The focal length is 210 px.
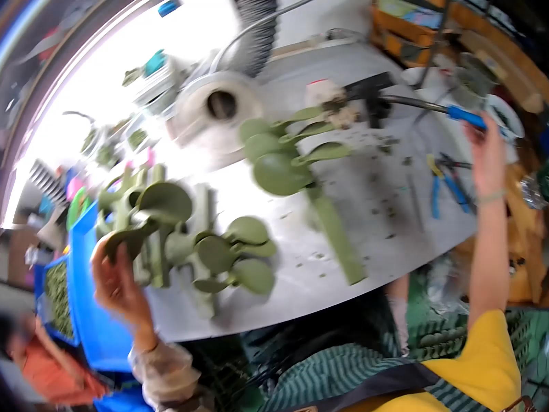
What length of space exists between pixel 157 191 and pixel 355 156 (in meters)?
0.411

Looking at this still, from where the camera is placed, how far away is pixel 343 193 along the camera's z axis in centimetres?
43.0

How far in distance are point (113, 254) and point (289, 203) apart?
0.358 meters

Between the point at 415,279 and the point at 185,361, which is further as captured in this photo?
the point at 415,279

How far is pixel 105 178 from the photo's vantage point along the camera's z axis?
0.720m

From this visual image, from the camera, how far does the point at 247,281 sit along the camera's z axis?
395 mm

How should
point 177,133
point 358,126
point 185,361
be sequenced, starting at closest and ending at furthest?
point 185,361 < point 358,126 < point 177,133

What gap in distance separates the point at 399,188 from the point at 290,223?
0.256 meters

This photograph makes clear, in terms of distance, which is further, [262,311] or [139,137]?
[139,137]

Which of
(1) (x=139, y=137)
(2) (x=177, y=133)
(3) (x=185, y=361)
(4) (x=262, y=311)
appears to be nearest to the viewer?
(3) (x=185, y=361)

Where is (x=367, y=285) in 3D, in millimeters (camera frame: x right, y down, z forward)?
(180, 152, 361)

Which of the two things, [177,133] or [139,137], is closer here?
[177,133]

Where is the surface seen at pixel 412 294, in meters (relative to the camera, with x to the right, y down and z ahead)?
(0.749, 0.477, 0.895)

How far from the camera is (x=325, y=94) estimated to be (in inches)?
20.51

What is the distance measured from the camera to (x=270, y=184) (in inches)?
13.29

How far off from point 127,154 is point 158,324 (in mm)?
630

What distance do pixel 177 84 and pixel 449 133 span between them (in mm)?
935

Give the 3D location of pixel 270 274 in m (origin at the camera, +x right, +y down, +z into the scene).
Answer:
(-0.009, 0.136, 0.409)

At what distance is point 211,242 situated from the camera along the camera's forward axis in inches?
14.69

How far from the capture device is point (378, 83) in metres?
0.404

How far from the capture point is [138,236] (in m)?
0.236

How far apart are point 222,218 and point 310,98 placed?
39.5 centimetres

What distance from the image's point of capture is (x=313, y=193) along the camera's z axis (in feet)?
1.137
